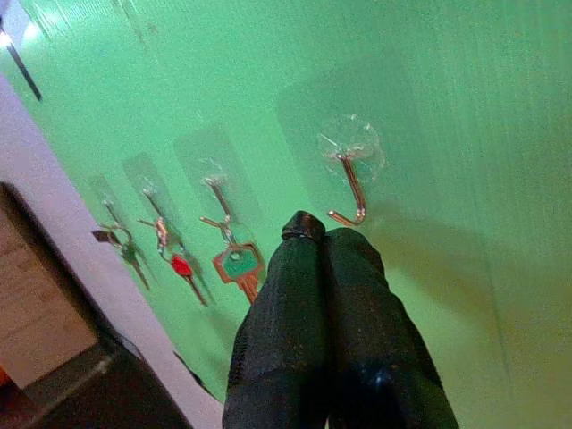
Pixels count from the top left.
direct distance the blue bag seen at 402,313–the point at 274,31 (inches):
Not found.
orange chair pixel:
Not visible.
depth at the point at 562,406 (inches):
5
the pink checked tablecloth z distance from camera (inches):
Can't see any pink checked tablecloth.
